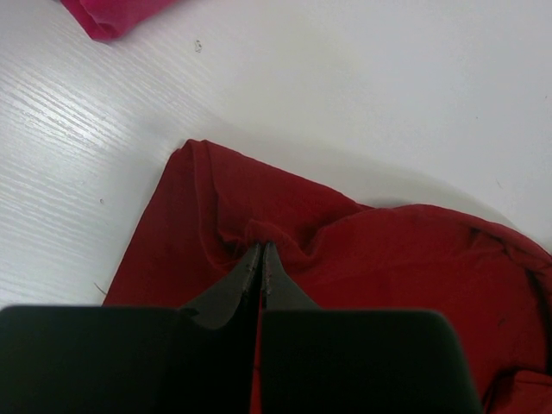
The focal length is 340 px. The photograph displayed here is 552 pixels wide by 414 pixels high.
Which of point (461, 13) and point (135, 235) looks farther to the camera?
point (461, 13)

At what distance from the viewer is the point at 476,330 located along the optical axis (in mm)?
358

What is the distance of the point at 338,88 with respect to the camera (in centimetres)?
26.1

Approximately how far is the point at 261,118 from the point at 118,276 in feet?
0.468

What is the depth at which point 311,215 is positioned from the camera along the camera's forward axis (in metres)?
0.250

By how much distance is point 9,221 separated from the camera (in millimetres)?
192

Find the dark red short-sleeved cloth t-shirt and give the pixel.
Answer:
(371, 260)

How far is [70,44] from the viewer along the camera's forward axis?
0.191 metres

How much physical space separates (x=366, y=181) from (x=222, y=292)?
21.6cm

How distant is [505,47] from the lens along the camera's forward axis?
0.324m

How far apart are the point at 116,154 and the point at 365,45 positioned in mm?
202

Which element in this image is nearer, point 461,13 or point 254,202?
point 254,202

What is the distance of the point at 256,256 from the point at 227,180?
0.342 feet

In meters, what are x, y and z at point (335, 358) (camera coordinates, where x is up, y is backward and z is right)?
(-0.014, -0.031, 0.006)

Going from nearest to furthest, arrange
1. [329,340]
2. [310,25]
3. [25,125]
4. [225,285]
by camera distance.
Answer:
[329,340] < [225,285] < [25,125] < [310,25]

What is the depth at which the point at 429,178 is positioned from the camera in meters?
0.309

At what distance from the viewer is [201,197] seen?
21.8 cm

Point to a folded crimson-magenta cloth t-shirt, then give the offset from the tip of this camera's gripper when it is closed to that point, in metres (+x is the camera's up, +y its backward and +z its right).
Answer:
(113, 13), offset (0.117, -0.021, -0.076)

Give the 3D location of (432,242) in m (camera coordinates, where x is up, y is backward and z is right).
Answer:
(-0.029, -0.305, 0.141)
